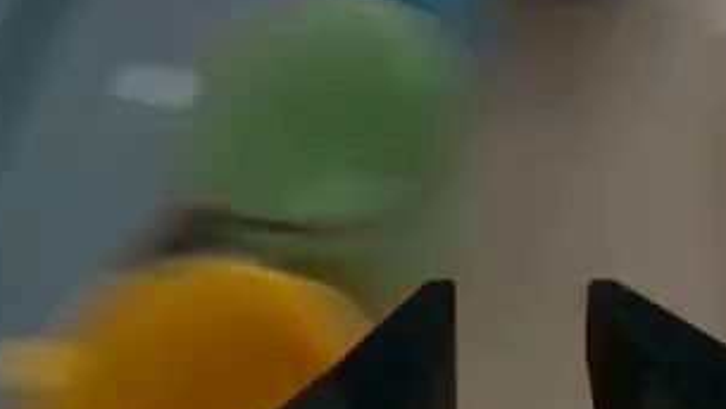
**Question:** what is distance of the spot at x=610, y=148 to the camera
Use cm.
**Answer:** 48.1 cm

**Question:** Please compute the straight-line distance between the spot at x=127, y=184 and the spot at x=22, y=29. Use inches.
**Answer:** 21.0 in

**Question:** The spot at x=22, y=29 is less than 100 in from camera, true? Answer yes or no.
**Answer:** Yes

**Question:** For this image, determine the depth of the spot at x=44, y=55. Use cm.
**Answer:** 178.0 cm

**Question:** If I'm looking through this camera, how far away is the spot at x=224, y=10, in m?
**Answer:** 1.751 m

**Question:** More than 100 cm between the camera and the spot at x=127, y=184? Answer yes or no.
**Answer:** Yes

